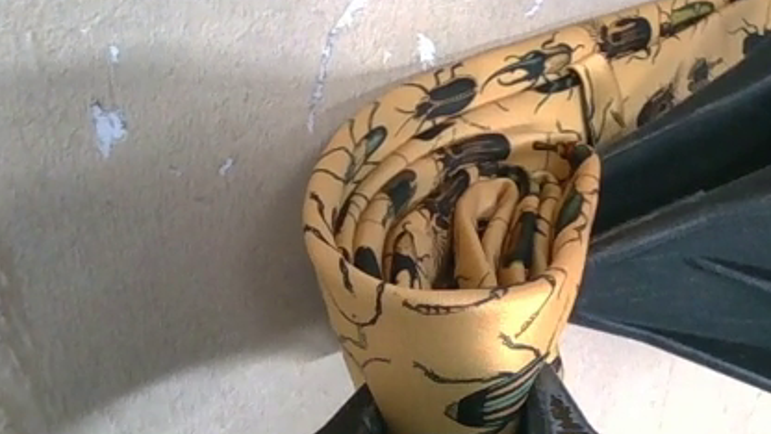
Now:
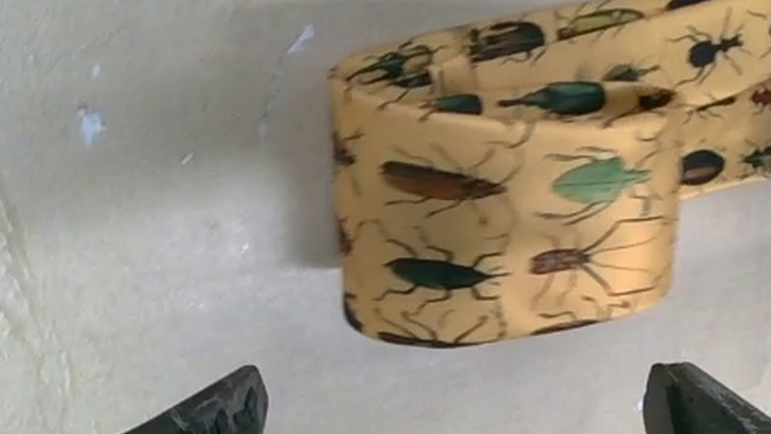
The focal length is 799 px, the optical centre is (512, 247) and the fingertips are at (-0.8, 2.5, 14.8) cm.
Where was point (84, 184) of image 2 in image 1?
[100, 210]
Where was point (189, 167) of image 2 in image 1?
[229, 176]
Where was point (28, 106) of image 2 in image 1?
[26, 105]
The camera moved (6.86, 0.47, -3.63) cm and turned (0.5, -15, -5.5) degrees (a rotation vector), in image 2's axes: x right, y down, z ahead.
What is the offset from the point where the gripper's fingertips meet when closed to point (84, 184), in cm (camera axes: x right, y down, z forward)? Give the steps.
Same point in image 1: (100, 210)
Lens distortion: small
Without the rotation = (100, 210) rotated by (-0.5, 15, 5.5) degrees = (342, 194)
Parallax in x = 342 - 84 = 258 px
Pixels from centre = 342 - 512 = -170 px
Depth = (focal length * move right - pixels from centre * move ahead) / parallax = (799 * 6.86 - (-170) * (-3.63)) / 258 = (5481.14 - 617.1) / 258 = 4864.04 / 258 = 18.9 cm
Right of the camera = (x - centre x) * depth / focal length = (84 - 512) * 18.9 / 799 = -10.1 cm
Down from the camera = (y - centre y) * depth / focal length = (184 - 247) * 18.9 / 799 = -1.5 cm
Offset = (right, down, depth) - fingertips = (-10.1, -1.5, 18.9) - (-0.8, 2.5, 14.8) = (-9.3, -4.0, 4.1) cm
Is that point where the fingertips would close? no
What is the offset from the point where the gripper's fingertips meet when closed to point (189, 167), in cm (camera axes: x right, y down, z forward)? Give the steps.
Same point in image 1: (229, 176)
Lens distortion: small
Without the rotation = (229, 176) rotated by (-0.5, 15, 5.5) degrees = (456, 171)
Parallax in x = 456 - 189 = 267 px
Pixels from centre = 456 - 512 = -56 px
Depth = (focal length * move right - pixels from centre * move ahead) / parallax = (799 * 6.86 - (-56) * (-3.63)) / 267 = (5481.14 - 203.28) / 267 = 5277.86 / 267 = 19.8 cm
Right of the camera = (x - centre x) * depth / focal length = (189 - 512) * 19.8 / 799 = -8.0 cm
Down from the camera = (y - centre y) * depth / focal length = (167 - 247) * 19.8 / 799 = -2.0 cm
Offset = (right, down, depth) - fingertips = (-8.0, -2.0, 19.8) - (-0.8, 2.5, 14.8) = (-7.2, -4.5, 5.0) cm
Is that point where the fingertips would close? no
